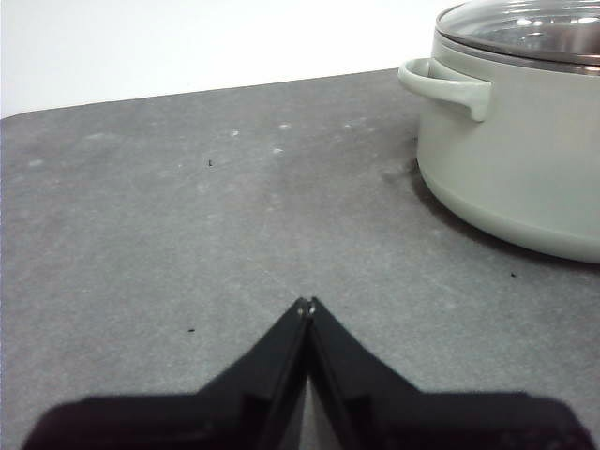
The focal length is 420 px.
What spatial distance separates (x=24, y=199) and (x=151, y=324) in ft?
0.822

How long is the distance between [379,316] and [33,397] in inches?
8.05

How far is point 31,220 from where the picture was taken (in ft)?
1.282

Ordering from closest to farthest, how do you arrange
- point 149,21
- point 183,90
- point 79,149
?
point 79,149
point 149,21
point 183,90

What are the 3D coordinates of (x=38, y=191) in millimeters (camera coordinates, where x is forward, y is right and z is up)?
(436, -273, 34)

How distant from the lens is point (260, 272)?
0.313 metres

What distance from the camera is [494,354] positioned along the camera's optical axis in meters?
0.242

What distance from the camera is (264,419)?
0.226 feet

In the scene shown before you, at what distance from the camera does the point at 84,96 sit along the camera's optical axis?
0.668 m

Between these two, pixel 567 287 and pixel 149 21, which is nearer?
pixel 567 287

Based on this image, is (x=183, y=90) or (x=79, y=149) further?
(x=183, y=90)

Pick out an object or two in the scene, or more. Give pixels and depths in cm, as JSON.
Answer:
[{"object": "pot", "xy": [524, 159], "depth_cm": 26.2}]

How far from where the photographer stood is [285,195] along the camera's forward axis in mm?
400

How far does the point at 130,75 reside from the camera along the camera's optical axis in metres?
0.666

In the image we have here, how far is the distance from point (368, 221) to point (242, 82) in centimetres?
44.8

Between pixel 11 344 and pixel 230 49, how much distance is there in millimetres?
540

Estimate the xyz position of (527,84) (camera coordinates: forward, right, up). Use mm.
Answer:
(244, 125, 80)

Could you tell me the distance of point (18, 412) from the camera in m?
0.230
